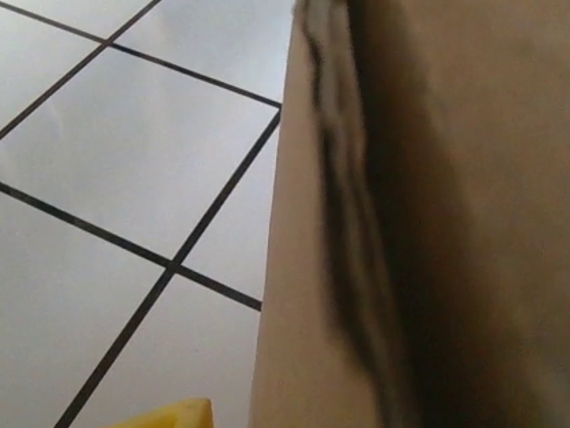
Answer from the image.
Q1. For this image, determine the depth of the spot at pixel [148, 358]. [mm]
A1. 173

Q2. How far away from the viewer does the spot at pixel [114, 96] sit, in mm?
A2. 249

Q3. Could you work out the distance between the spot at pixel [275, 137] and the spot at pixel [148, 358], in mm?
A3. 114

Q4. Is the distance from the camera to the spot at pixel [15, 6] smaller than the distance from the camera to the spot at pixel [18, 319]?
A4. No

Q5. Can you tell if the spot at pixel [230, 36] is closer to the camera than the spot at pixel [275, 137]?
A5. No

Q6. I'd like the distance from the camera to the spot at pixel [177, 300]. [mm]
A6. 187

